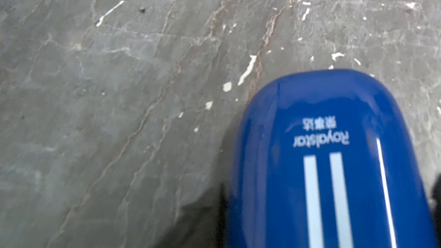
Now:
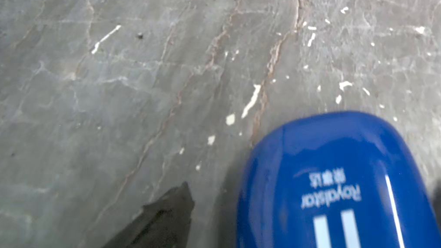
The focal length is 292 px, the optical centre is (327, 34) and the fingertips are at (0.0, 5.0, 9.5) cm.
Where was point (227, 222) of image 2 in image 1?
[224, 176]
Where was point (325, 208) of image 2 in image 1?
[315, 149]
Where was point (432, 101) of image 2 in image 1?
[421, 71]
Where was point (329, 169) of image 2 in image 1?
[321, 116]
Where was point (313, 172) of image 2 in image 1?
[306, 117]
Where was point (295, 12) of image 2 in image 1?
out of view
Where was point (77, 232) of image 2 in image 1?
[82, 187]
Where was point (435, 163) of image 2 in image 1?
[421, 127]
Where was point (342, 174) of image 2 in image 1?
[333, 121]
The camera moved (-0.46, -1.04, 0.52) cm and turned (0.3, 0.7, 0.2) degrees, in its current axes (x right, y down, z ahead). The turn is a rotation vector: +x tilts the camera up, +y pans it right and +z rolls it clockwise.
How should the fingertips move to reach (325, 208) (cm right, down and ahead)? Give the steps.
Match in image 1: (315, 149)
Lens distortion: small
Without the rotation = (315, 149) rotated by (-0.3, -0.7, -0.2) degrees = (312, 151)
Parallax in y = 151 - 208 = -57 px
Pixels from centre = 151 - 34 = 117 px
Depth = (focal length * move down - pixels from centre * move ahead) / parallax = (292 * (-1.04) - 117 * 0.52) / (-57) = (-303.68 - 60.84) / (-57) = -364.52 / (-57) = 6.4 cm
Right of the camera ≈ -0.1 cm
Down from the camera ≈ 3.6 cm
From the fingertips = (right, down, depth) - fingertips = (-0.1, 3.6, 6.4) - (0.0, 5.0, 9.5) = (-0.1, -1.4, -3.1) cm
Between the fingers? no
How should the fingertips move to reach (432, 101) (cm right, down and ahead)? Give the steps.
Match in image 1: (421, 71)
Lens distortion: small
Without the rotation = (421, 71) rotated by (-0.3, -0.7, -0.2) degrees = (417, 72)
Parallax in y = 72 - 101 = -29 px
Pixels from centre = 72 - 34 = 38 px
Depth = (focal length * move down - pixels from centre * move ahead) / parallax = (292 * (-1.04) - 38 * 0.52) / (-29) = (-303.68 - 19.76) / (-29) = -323.44 / (-29) = 11.2 cm
Right of the camera ≈ 4.0 cm
Down from the camera ≈ 2.4 cm
From the fingertips = (right, down, depth) - fingertips = (4.0, 2.4, 11.2) - (0.0, 5.0, 9.5) = (4.0, -2.6, 1.7) cm
Between the fingers? no
